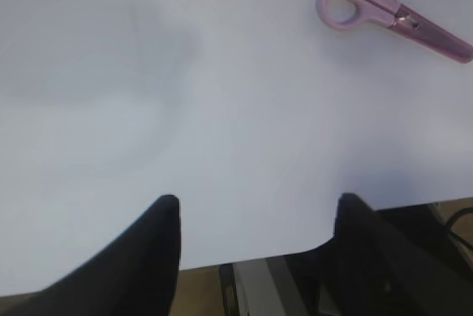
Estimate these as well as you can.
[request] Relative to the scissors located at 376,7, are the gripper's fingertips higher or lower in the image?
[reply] lower
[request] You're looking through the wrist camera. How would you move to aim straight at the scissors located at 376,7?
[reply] 8.5 cm right; 4.6 cm up
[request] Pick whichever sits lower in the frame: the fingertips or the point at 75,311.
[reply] the point at 75,311
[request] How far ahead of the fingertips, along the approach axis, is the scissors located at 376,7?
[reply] 19.2 cm
